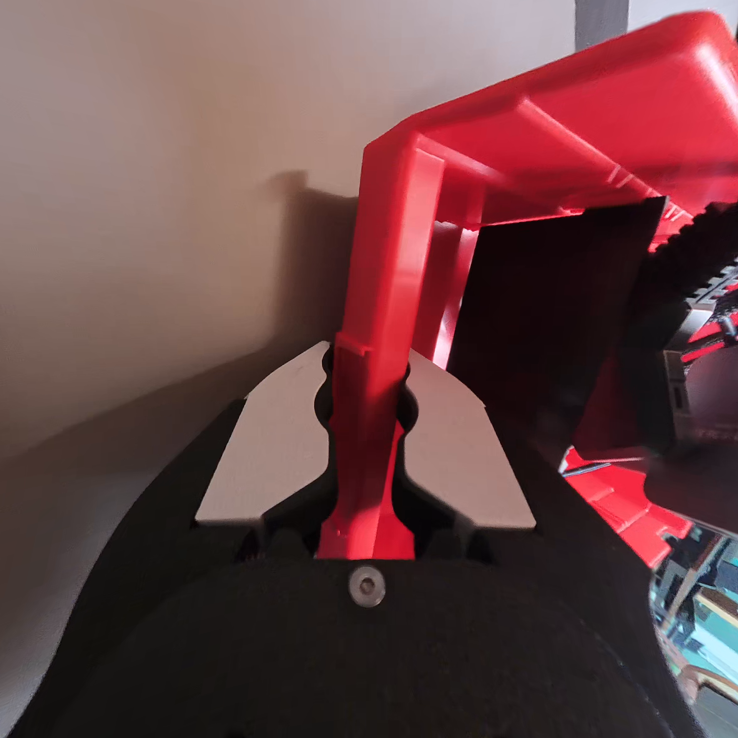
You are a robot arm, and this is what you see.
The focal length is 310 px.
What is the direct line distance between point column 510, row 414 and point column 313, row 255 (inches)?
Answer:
4.5 in
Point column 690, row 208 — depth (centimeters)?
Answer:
11.1 cm
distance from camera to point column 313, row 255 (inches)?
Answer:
5.1 in
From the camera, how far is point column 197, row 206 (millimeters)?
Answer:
105 mm
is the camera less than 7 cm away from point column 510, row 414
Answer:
nope
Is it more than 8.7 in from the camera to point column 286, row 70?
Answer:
nope
